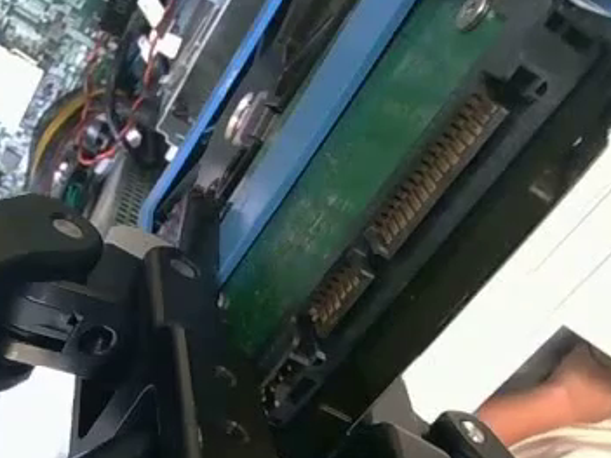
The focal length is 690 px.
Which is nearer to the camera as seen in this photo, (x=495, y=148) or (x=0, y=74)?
(x=495, y=148)

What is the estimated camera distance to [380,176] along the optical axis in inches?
4.20

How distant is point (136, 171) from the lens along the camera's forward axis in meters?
0.39

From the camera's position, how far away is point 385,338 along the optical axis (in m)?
0.11

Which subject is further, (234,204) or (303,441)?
(234,204)

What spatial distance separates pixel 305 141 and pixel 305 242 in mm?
21

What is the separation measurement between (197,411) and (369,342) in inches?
1.39

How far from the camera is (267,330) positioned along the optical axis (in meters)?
0.12

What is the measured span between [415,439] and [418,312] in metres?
0.02

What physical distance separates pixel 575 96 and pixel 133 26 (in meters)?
0.30

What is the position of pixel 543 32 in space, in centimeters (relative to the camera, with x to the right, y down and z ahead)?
(2.9, -2.4, 9.2)

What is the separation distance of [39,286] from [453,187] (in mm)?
61

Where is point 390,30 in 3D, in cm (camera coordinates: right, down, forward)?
(1.4, -3.2, 11.8)

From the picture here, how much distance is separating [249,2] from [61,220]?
192mm

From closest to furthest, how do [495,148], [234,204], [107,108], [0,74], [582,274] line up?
[495,148]
[234,204]
[107,108]
[0,74]
[582,274]

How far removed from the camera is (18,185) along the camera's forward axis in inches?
16.91

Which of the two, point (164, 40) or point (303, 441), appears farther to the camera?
point (164, 40)

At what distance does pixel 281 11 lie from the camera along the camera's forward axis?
0.585 feet

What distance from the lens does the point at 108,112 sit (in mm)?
350

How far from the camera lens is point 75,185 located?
41.9 cm

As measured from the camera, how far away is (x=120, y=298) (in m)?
0.10

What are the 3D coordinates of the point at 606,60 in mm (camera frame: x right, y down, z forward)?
(36, -20, 90)

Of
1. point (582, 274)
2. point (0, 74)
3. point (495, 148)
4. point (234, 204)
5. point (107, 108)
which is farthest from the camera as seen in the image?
point (582, 274)
